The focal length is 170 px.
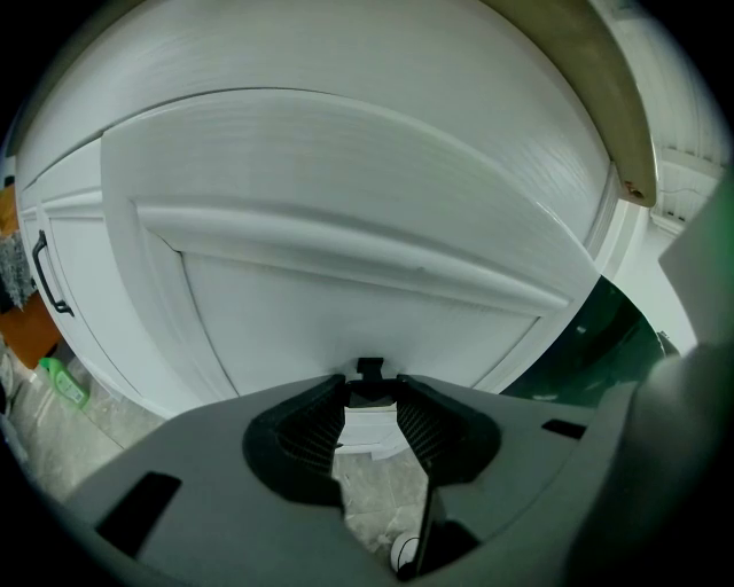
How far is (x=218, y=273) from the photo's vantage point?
6.3cm

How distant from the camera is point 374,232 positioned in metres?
0.06

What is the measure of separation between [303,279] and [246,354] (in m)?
0.08

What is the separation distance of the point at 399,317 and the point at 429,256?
0.116ft

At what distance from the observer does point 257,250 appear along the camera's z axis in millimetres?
56

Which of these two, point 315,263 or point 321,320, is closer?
point 315,263

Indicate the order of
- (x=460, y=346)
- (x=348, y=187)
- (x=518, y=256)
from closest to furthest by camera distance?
(x=348, y=187), (x=518, y=256), (x=460, y=346)

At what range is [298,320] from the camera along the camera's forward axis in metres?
0.08

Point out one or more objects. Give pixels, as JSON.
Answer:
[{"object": "black handle", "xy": [46, 275]}]

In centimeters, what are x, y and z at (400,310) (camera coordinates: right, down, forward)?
(1.5, 0.9, 8.4)

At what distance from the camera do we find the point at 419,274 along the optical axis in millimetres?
70

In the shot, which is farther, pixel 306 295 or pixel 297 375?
pixel 297 375

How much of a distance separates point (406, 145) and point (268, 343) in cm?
11.4

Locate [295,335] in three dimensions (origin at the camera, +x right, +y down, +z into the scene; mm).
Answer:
(-41, 24, 89)

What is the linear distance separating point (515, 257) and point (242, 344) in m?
0.16

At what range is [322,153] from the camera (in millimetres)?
41

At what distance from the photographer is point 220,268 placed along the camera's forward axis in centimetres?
6.2

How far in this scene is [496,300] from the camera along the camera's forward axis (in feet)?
0.28
